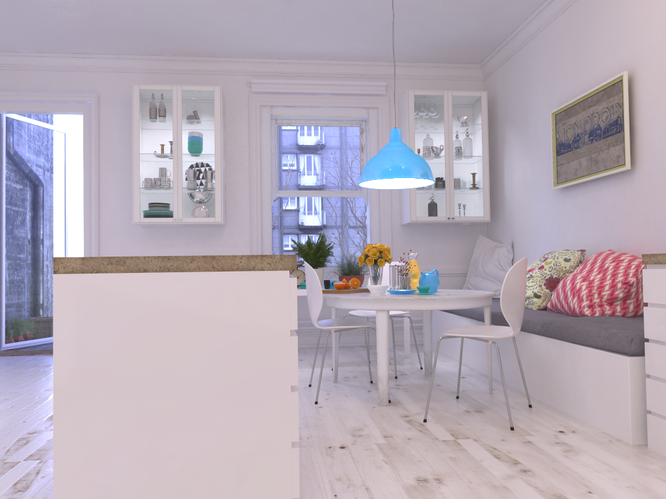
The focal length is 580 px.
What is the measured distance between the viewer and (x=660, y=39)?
11.2 feet

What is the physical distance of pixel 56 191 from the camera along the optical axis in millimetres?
6492

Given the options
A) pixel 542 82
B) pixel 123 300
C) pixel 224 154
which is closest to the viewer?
pixel 123 300

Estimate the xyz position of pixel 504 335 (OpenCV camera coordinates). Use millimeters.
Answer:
(921, 463, 3101)

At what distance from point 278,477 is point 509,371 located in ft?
8.50

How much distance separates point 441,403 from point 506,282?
904 mm

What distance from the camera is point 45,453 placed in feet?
8.38

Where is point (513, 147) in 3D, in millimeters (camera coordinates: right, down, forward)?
(1711, -965, 5467)

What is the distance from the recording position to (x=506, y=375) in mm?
3862

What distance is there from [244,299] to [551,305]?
2737 millimetres

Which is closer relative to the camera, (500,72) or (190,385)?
(190,385)

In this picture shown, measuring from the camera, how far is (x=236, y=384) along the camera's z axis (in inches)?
62.7

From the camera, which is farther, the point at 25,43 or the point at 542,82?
the point at 25,43

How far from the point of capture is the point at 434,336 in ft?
18.1

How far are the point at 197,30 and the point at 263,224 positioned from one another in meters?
1.93

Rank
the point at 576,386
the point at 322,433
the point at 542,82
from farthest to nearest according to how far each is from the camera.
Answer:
the point at 542,82
the point at 576,386
the point at 322,433

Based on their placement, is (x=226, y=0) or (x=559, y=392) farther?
(x=226, y=0)

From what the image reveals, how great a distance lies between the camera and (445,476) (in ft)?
7.21

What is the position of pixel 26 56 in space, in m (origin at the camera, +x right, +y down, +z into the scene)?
(-2.98, -1.88, 5.61)

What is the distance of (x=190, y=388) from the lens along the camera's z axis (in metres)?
1.58

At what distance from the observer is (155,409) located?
1.56 metres

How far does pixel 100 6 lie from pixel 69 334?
396cm

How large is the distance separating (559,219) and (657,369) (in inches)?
92.7
